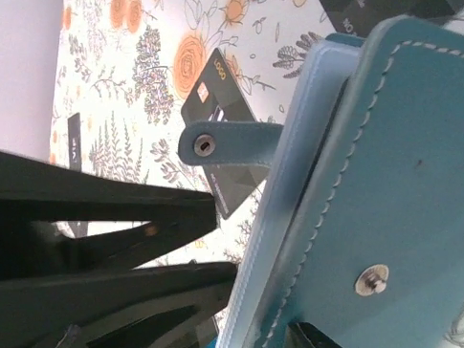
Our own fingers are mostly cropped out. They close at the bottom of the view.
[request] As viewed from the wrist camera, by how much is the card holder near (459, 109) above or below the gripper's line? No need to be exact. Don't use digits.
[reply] Up by two inches.
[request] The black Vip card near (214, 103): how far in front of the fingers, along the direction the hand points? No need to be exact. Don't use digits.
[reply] Seven inches.
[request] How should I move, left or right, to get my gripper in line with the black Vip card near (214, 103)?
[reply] Right.
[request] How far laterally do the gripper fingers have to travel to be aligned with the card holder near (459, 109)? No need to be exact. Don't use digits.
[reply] Right by two inches.
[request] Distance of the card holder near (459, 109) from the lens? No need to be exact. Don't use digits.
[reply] Three inches.
